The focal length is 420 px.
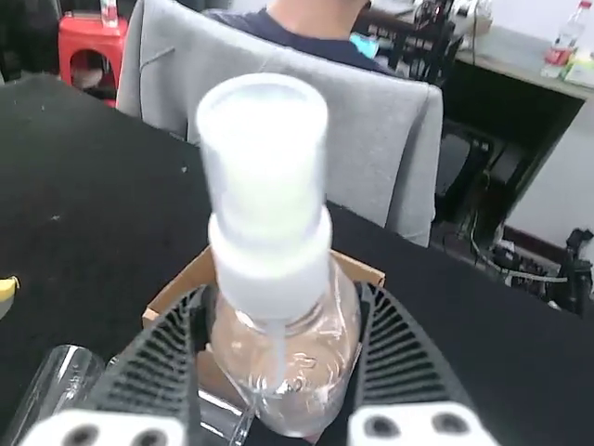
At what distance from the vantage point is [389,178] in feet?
1.761

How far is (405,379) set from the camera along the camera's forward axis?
88 mm

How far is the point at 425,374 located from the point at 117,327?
1.059 ft

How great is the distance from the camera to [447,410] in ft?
0.256

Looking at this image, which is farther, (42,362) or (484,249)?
(484,249)

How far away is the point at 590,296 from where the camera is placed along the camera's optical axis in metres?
1.237

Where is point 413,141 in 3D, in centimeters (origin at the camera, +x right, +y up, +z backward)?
(15.4, 9.6, -53.4)

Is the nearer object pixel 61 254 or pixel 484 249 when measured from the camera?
pixel 61 254

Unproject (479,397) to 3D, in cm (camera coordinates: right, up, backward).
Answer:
(15.7, -15.0, -35.5)

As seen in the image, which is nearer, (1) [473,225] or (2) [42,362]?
(2) [42,362]

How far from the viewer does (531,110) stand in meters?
1.275

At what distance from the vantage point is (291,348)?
11.0 cm

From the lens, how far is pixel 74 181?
0.481 m

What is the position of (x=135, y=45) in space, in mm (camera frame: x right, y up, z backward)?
(-237, 260, -637)

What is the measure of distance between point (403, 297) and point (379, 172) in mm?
179

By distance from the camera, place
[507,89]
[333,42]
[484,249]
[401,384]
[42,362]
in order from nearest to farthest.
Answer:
[401,384]
[42,362]
[333,42]
[507,89]
[484,249]

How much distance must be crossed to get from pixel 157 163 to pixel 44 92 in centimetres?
24.4

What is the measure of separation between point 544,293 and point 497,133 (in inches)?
21.02

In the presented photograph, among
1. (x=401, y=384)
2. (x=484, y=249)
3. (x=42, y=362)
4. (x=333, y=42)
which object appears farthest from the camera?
(x=484, y=249)

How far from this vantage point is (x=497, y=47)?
1.217 m

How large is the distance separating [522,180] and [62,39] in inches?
65.41

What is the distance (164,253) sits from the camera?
0.420 m

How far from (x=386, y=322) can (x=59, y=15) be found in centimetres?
187.6
